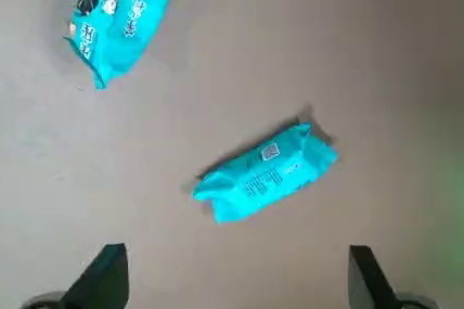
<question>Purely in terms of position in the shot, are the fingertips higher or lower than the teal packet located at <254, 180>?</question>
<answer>Lower.</answer>
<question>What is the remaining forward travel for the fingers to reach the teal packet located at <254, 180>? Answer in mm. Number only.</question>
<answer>207</answer>
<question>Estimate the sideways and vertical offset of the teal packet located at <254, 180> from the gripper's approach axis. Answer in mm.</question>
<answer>left by 1, down by 34</answer>
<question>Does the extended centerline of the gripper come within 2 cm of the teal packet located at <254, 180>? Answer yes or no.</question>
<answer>No.</answer>
